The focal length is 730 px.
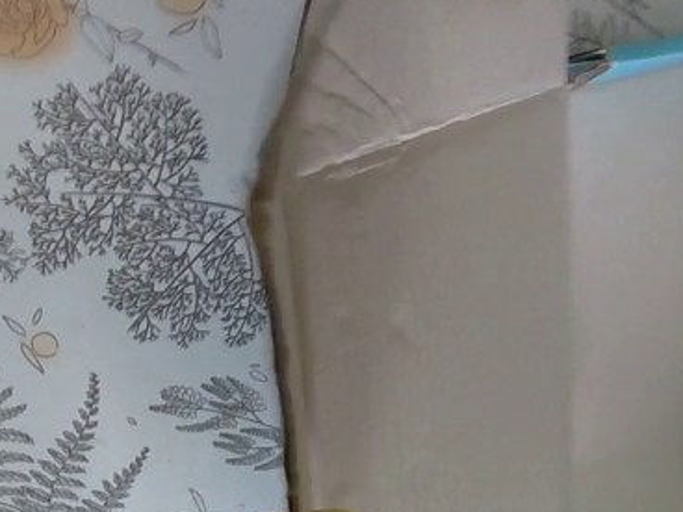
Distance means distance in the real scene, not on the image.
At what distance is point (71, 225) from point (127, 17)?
0.056 metres

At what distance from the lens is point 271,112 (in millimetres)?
199

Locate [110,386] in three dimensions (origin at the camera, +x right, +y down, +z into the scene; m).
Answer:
(-0.067, 0.038, 0.204)

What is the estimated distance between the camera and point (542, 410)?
9.24 inches

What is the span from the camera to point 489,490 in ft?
0.760

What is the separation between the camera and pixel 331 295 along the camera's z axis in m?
0.206

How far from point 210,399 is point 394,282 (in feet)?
0.212

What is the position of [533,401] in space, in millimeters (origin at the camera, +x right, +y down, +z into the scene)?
(61, 46, 232)

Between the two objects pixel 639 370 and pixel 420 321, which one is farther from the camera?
pixel 639 370

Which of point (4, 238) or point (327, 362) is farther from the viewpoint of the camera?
point (327, 362)

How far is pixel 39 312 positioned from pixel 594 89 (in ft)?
0.561

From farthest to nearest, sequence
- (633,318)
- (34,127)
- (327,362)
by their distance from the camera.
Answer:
1. (633,318)
2. (327,362)
3. (34,127)

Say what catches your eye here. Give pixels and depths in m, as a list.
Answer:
- paper box [550, 321]: 0.229 m

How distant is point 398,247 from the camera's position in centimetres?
20.7

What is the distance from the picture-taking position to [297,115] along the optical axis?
19.9cm

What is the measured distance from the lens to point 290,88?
19.9 cm

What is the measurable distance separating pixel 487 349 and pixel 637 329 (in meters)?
0.054

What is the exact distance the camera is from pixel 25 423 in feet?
0.658
